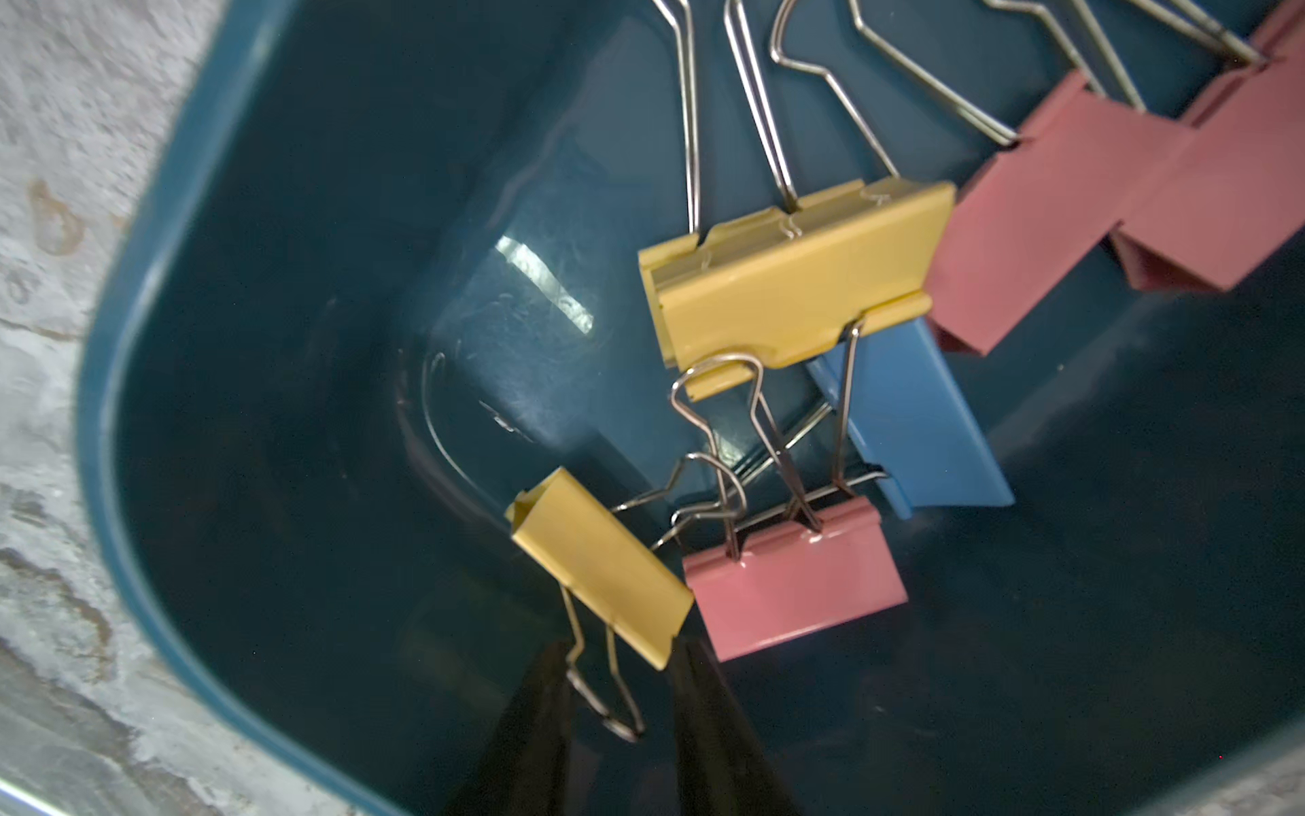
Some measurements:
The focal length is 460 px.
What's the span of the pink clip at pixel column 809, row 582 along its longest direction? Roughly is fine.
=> about 2 inches
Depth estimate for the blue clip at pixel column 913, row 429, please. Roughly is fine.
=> about 4 inches
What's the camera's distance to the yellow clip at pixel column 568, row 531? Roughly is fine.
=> about 4 inches
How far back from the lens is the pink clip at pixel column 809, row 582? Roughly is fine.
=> about 5 inches
